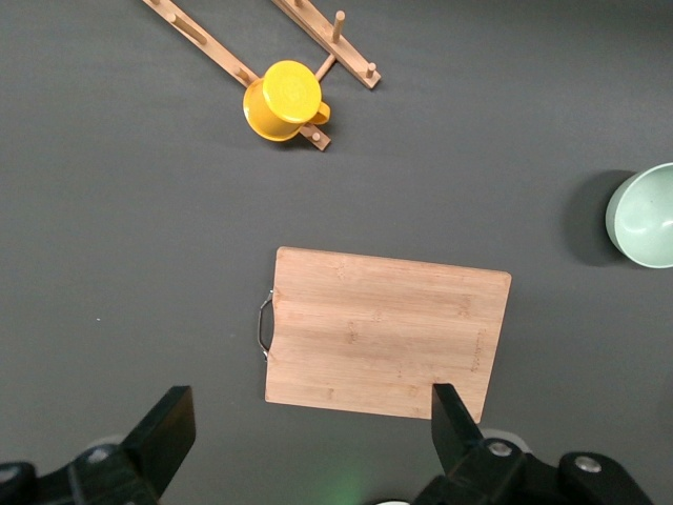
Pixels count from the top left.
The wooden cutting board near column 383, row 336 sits 0.587 m from the camera.
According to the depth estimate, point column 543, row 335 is 0.598 m from the camera.
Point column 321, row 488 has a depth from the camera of 0.654 m.
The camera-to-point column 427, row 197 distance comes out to 0.558 m.
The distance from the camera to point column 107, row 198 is 0.559 m.
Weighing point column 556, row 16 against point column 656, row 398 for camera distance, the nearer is point column 556, row 16.
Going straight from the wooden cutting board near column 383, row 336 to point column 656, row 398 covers 0.436 m.
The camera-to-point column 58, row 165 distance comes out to 0.549 m.
